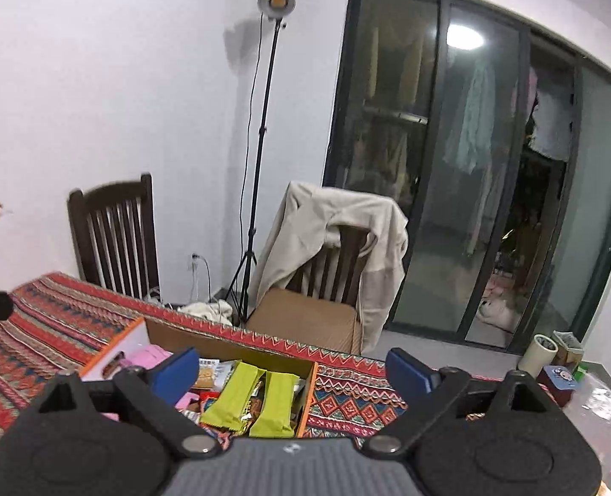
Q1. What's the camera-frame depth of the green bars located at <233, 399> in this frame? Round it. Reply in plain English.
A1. Looks like 0.4 m.

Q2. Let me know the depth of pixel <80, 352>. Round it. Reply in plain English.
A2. Close to 0.5 m.

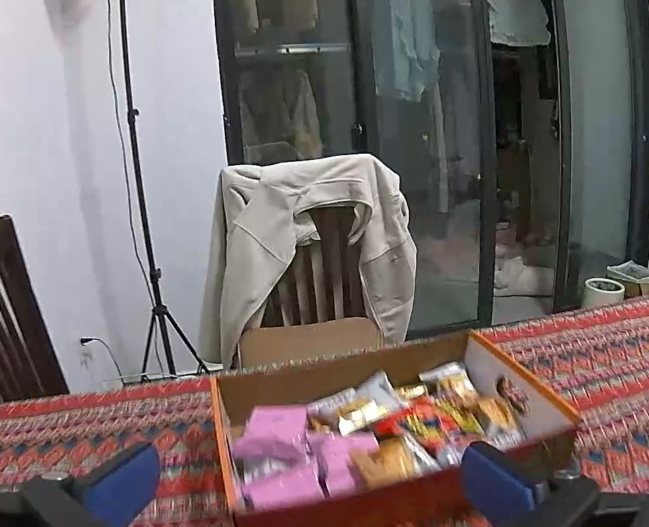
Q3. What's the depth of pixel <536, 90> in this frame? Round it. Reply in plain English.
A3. Looks like 3.3 m.

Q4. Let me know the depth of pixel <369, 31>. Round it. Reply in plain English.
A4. Close to 1.9 m.

